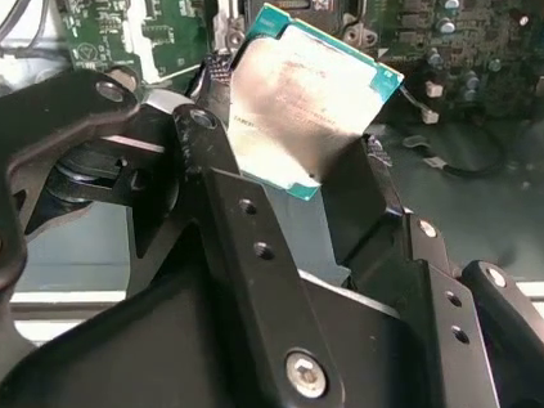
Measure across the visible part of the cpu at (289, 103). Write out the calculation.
Real size: about 4.1 cm
Endpoints: (230, 73), (355, 138)
Size in pixels = sqrt((355 - 230)^2 + (138 - 73)^2) = 141 px
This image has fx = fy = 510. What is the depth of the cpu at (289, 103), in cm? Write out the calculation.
Depth = focal length * real size / size in pixels = 510 * 4.1 / 141 = 14.8 cm
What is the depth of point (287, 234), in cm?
27.2
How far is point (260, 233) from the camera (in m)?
0.083
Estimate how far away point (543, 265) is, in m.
0.241
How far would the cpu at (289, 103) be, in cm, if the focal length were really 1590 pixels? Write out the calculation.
Depth = focal length * real size / size in pixels = 1590 * 4.1 / 141 = 46.2 cm
